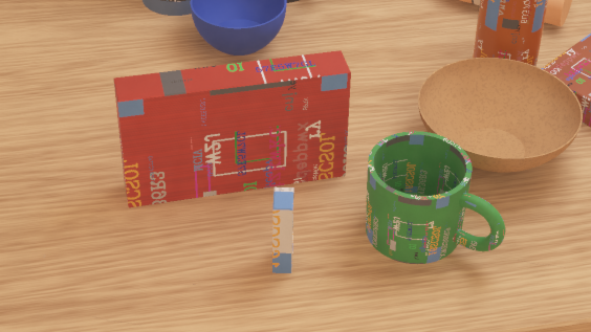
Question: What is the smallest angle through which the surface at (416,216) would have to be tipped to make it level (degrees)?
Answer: 89

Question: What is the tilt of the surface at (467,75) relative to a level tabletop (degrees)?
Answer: 60

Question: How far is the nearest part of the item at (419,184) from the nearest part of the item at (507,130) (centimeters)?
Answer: 1.5

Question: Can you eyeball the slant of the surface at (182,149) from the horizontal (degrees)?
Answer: 90

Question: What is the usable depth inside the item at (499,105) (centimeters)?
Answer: 4.2

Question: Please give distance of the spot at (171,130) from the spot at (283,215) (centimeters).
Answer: 10.5

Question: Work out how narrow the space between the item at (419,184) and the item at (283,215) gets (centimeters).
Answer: 5.3

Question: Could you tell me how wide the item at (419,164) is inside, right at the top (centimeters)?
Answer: 6.3

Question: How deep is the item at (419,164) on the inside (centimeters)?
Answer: 5.4

